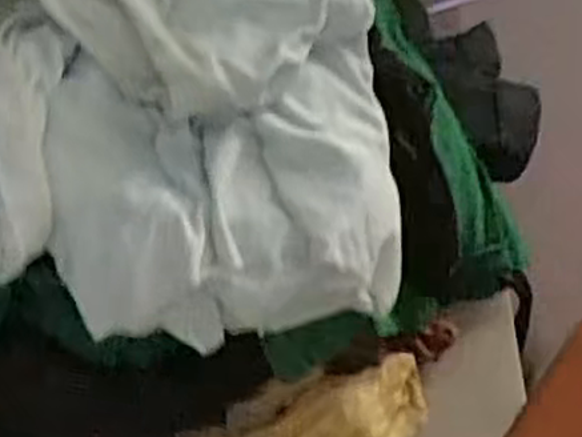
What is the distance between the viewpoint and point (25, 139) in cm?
32.7

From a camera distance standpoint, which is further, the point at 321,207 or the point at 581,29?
the point at 581,29

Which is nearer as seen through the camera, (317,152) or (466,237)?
(317,152)

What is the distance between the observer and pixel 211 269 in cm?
33.6

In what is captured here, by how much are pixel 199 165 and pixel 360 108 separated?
0.072 meters

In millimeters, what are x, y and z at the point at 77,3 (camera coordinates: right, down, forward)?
(-75, -75, 355)

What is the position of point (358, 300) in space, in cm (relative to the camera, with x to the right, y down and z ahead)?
(2.4, 2.9, 35.7)

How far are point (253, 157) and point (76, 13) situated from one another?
3.14 inches

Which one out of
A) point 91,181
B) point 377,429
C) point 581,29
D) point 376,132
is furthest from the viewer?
point 581,29

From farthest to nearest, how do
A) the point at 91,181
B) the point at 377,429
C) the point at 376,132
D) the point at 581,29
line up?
1. the point at 581,29
2. the point at 377,429
3. the point at 376,132
4. the point at 91,181

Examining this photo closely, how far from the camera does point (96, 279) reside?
338 mm

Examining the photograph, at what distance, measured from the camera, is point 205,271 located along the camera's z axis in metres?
0.336

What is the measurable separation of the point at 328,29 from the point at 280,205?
0.229 ft

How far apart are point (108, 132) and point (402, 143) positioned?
5.35 inches

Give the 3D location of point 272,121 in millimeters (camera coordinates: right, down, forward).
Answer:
(-7, -34, 354)

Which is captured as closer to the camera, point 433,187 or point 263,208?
point 263,208

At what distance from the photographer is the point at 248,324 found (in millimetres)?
350

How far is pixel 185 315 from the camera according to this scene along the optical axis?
1.122 ft

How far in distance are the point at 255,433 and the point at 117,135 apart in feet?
0.477

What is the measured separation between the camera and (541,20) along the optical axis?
672 millimetres

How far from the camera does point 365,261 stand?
356mm

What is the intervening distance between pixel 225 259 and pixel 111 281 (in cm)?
4.0

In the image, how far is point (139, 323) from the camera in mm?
343
